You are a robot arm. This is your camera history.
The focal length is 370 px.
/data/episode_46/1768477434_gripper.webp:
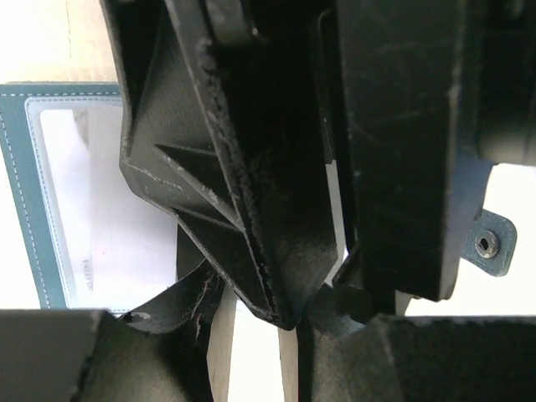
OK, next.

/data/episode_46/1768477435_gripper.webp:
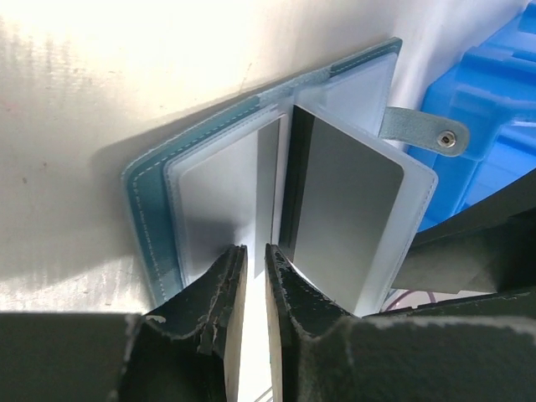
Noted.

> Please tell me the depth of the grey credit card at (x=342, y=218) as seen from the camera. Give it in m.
Somewhere near 0.138 meters.
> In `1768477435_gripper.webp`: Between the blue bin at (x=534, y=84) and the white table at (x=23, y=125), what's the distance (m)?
I'd say 0.298 meters.
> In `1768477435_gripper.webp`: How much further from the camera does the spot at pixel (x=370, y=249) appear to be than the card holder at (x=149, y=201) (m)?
Approximately 0.025 meters.
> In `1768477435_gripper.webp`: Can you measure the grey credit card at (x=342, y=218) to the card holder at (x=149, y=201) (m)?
Best guess: 0.070 meters.
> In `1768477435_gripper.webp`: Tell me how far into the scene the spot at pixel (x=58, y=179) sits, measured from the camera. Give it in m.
It's roughly 0.090 meters from the lens.
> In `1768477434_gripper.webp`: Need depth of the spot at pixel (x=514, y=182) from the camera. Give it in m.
It's 0.162 meters away.
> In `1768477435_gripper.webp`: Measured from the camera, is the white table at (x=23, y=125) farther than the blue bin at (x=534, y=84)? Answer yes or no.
no
